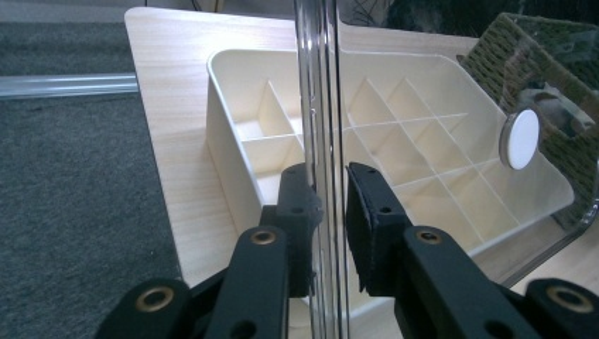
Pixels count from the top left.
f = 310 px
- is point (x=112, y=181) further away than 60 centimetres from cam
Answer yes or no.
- yes
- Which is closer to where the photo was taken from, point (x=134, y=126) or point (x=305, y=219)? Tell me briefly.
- Point (x=305, y=219), I think.
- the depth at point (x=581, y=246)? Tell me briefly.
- Roughly 36.3 centimetres.
